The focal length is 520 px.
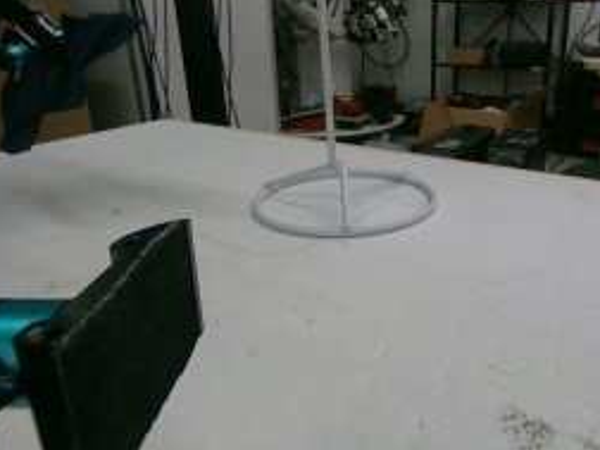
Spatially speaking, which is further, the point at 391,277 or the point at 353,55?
the point at 353,55

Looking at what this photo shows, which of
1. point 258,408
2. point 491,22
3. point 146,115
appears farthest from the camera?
point 491,22

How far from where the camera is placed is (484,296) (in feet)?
0.821

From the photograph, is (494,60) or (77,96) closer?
(77,96)

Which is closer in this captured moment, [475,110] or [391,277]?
[391,277]

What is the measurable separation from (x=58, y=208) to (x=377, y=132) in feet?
9.394

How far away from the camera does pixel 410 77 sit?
354.9 centimetres

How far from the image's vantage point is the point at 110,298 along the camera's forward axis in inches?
3.01

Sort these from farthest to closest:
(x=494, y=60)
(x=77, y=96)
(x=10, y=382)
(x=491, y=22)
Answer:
(x=491, y=22) > (x=494, y=60) > (x=77, y=96) > (x=10, y=382)

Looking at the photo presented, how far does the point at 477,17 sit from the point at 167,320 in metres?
3.565

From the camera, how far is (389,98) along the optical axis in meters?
3.376

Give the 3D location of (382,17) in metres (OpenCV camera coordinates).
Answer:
(0.498, -1.250, 3.074)

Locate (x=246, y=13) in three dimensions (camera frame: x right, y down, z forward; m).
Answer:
(-0.255, -1.038, 2.574)

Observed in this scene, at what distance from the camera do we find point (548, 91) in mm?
2570

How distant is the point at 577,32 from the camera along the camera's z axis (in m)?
2.679

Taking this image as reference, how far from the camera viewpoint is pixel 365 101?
11.209 feet

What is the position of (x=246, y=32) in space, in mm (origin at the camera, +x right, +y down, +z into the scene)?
(-256, -950, 2590)

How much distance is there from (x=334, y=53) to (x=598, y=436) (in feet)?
11.225

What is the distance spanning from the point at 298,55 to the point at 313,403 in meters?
3.507

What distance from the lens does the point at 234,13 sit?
8.206 feet

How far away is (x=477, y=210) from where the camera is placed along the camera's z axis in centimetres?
35.5

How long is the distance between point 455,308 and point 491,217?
0.122 meters

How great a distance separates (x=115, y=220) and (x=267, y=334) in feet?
0.657
